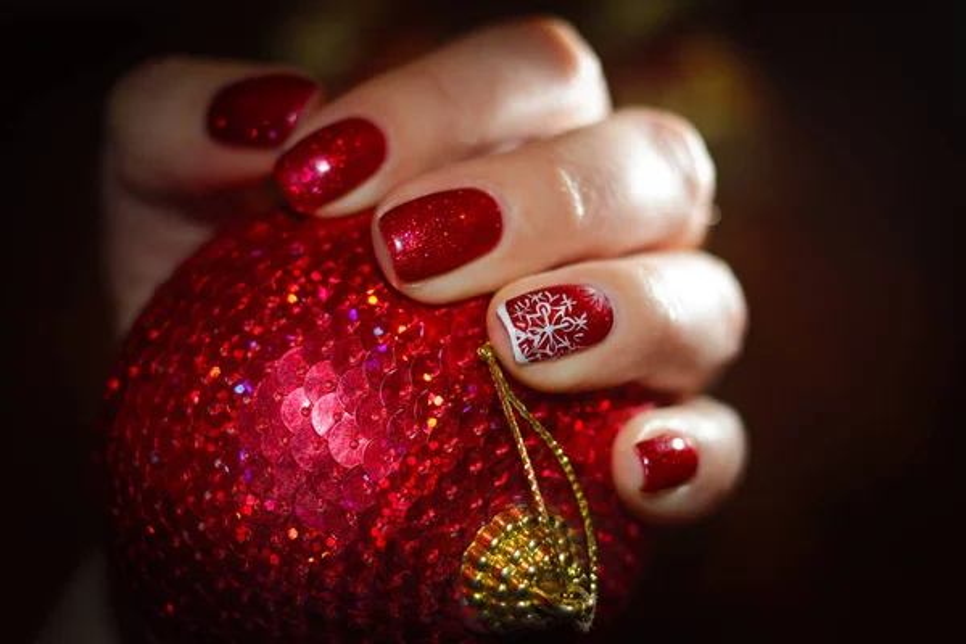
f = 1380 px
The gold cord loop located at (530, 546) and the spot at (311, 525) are four centimetres apart.
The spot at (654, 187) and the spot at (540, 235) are four centimetres apart.
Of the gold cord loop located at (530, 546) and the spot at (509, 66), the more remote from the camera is the spot at (509, 66).
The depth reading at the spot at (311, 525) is twenty-four centimetres.
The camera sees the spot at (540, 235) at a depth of twenty-six centimetres.
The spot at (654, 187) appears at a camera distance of twenty-eight centimetres.
